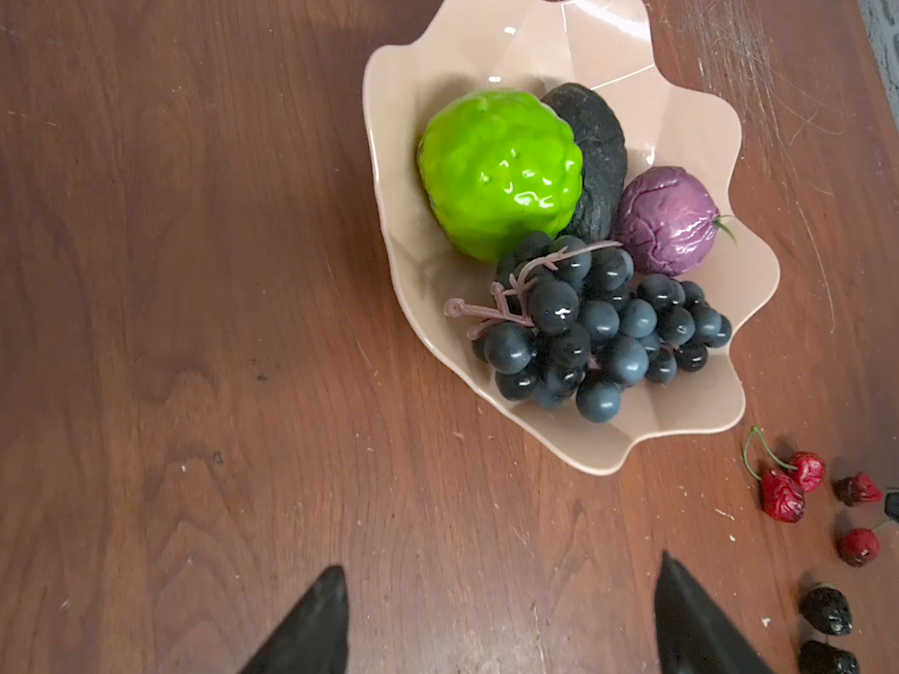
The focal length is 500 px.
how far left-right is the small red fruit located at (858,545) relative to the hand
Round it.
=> Right: 27 centimetres
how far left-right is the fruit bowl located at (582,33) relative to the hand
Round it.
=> Right: 5 centimetres
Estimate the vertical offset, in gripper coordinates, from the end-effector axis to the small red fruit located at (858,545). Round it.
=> Down: 24 centimetres
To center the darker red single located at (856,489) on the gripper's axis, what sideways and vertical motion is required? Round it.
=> Right: 28 centimetres / down: 22 centimetres
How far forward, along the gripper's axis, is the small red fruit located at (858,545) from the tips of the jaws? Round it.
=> 20 centimetres
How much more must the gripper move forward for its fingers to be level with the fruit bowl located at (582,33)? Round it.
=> 29 centimetres
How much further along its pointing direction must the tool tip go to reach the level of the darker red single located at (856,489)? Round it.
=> 23 centimetres
